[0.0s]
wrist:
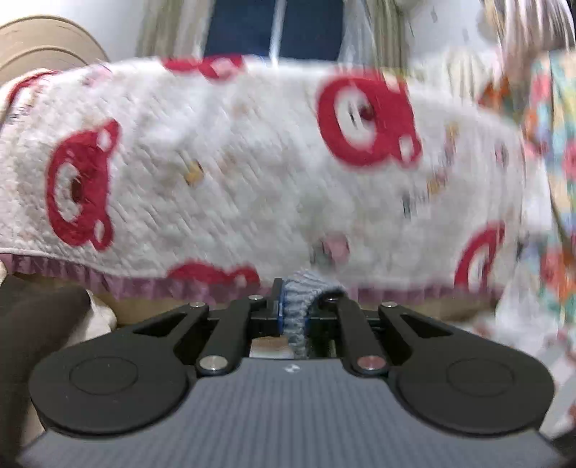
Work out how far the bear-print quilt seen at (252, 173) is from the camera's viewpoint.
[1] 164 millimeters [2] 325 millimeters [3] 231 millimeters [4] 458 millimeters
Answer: [4] 458 millimeters
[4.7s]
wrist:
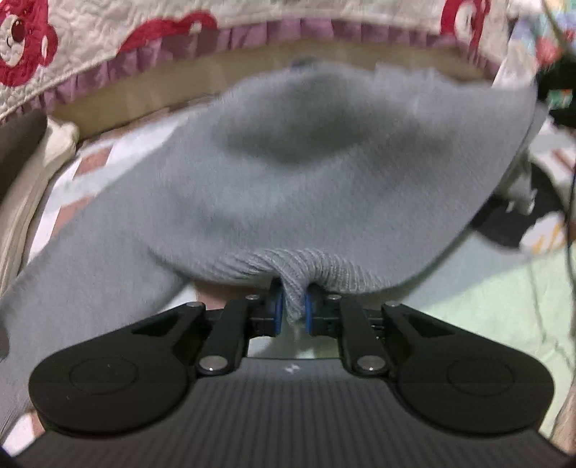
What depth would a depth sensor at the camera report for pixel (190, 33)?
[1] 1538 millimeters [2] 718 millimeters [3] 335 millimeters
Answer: [3] 335 millimeters
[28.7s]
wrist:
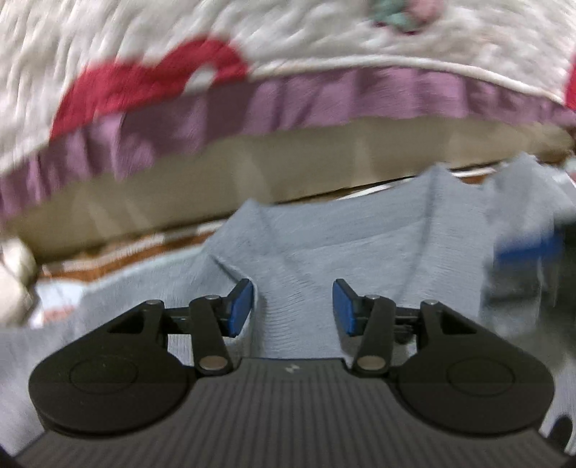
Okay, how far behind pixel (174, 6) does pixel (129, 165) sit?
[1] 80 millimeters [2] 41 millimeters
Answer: [1] 80 millimeters
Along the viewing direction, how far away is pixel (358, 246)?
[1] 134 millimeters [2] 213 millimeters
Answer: [2] 213 millimeters
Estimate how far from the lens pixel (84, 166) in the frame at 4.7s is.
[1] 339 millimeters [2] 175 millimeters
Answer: [1] 339 millimeters
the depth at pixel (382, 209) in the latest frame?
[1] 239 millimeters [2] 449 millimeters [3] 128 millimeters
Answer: [1] 239 millimeters
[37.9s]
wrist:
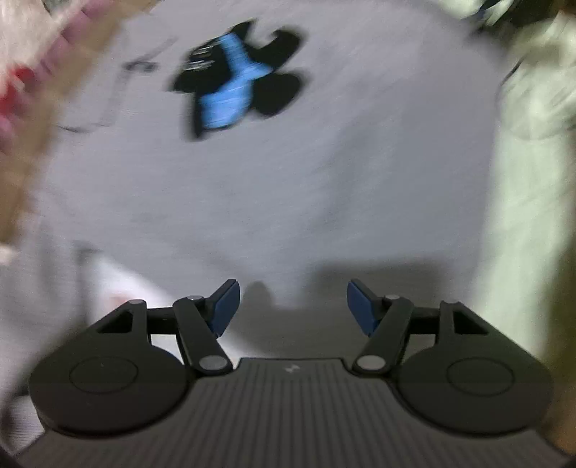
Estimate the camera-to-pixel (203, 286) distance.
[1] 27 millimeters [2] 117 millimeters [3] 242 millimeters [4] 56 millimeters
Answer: [3] 242 millimeters
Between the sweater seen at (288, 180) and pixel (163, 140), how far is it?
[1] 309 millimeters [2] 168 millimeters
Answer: [2] 168 millimeters
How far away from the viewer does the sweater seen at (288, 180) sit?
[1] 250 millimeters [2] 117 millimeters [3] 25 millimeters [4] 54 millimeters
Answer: [1] 250 millimeters
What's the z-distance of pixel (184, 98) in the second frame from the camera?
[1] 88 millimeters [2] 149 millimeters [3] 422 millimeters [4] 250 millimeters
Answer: [3] 422 millimeters
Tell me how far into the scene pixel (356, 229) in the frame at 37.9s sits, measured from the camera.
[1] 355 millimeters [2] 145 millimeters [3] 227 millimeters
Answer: [3] 227 millimeters
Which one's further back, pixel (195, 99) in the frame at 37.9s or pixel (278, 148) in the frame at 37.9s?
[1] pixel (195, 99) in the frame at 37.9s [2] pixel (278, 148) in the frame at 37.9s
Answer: [1] pixel (195, 99) in the frame at 37.9s
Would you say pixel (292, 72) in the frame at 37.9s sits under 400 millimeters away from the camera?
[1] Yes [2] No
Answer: [1] Yes
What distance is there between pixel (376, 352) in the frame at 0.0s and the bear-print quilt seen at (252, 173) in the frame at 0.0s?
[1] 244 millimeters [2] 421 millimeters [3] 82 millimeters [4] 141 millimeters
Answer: [2] 421 millimeters
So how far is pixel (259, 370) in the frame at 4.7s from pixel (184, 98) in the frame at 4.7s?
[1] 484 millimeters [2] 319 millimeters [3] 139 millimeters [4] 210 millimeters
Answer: [1] 484 millimeters
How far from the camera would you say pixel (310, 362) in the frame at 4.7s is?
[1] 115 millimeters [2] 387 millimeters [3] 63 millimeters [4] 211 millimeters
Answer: [3] 63 millimeters
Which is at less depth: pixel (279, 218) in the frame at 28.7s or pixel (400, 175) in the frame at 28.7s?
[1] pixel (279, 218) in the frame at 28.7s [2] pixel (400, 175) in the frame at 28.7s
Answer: [1] pixel (279, 218) in the frame at 28.7s
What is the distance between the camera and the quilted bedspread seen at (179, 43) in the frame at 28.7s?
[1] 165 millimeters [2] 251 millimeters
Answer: [1] 165 millimeters
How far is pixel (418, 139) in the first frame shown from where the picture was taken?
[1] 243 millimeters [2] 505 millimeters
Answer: [2] 505 millimeters
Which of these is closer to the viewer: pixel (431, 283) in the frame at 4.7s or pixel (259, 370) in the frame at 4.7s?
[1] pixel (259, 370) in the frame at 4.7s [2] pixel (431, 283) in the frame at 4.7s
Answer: [1] pixel (259, 370) in the frame at 4.7s
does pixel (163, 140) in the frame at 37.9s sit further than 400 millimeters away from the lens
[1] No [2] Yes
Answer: [1] No
